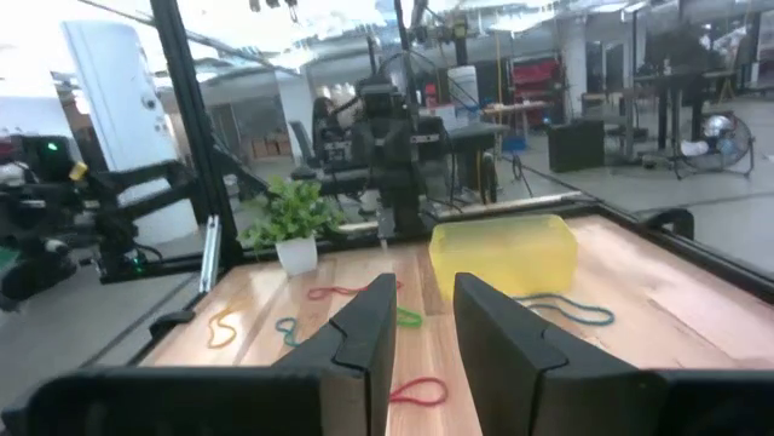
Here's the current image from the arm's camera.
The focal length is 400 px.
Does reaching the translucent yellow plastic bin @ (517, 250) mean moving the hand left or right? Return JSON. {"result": "right"}
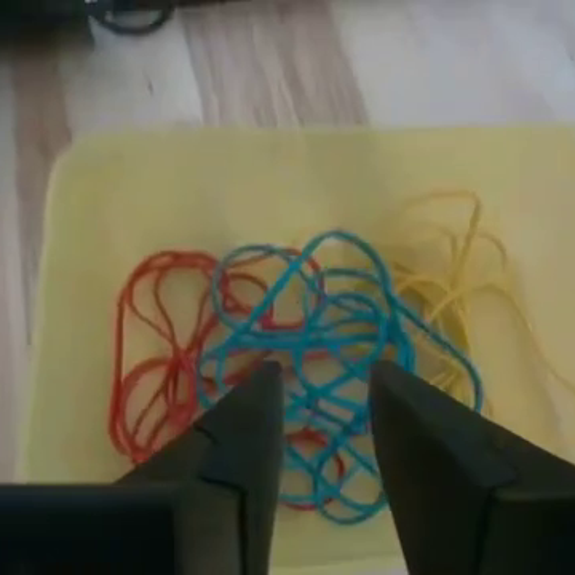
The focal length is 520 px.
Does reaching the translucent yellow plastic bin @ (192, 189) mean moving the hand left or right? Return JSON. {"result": "left"}
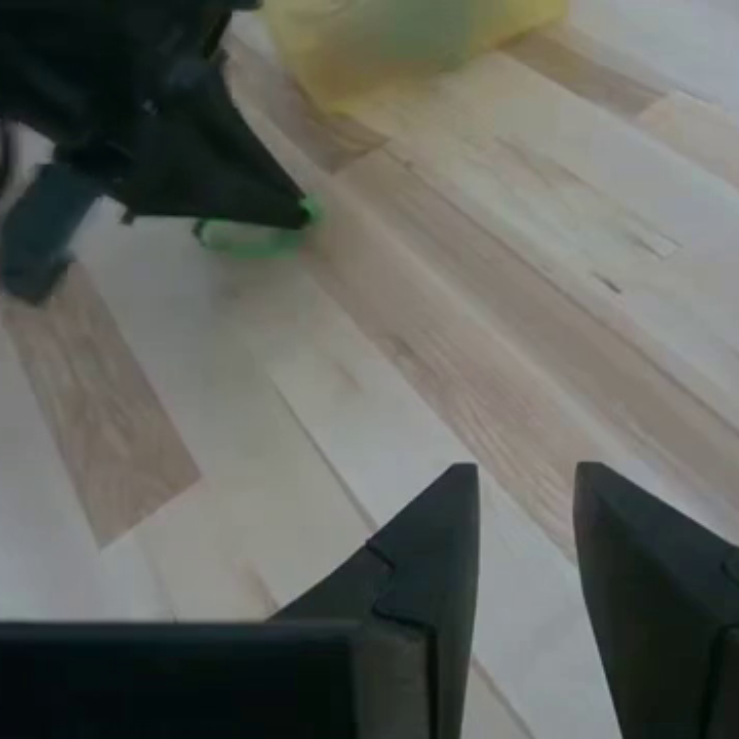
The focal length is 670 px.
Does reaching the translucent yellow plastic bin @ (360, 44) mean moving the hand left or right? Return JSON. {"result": "left"}
